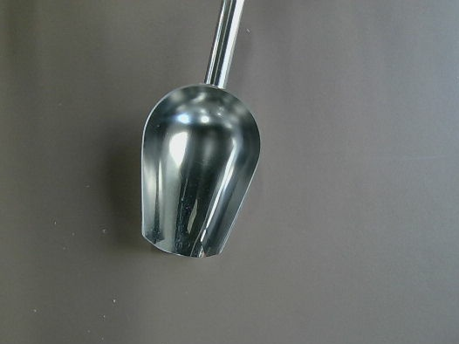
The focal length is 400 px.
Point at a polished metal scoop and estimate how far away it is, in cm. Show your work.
Location: (198, 193)
Opposite edges: (144, 128), (257, 128)
Size in the image = 257 − 144 = 113 px
Physical size ≈ 9.1 cm
Depth = focal length × physical size / size in the image = 400 × 9.1 / 113 = 32.2 cm
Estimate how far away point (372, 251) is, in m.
0.369
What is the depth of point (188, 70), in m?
0.366
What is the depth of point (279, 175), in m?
0.366
